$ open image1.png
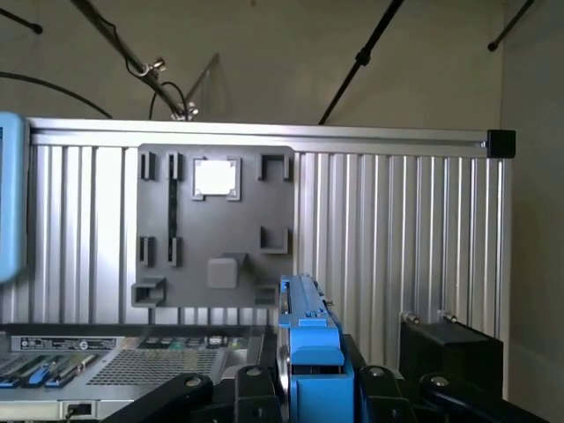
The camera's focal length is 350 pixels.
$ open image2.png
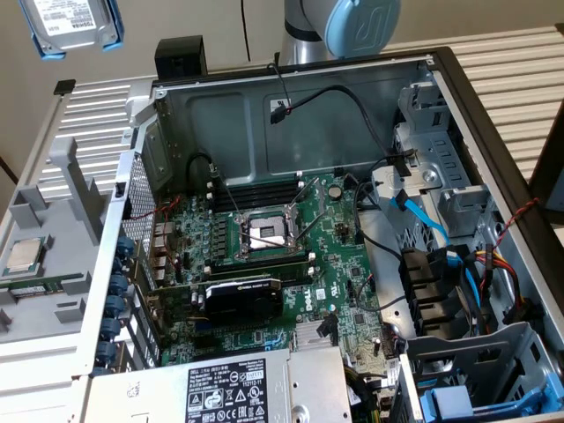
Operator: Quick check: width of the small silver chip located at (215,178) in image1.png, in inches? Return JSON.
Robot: {"value_in": 2.2}
